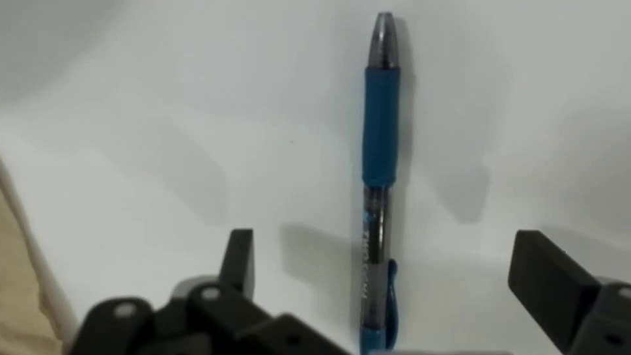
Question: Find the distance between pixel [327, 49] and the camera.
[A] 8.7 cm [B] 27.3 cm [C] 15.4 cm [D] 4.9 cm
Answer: C

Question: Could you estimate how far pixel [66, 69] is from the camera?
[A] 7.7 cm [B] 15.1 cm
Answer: B

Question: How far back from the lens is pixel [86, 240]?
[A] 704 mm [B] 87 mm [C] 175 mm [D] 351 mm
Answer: C

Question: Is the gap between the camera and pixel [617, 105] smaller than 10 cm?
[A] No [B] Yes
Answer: A

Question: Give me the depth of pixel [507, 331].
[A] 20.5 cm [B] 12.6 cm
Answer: A

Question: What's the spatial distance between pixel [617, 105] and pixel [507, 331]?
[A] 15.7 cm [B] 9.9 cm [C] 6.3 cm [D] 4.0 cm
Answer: B

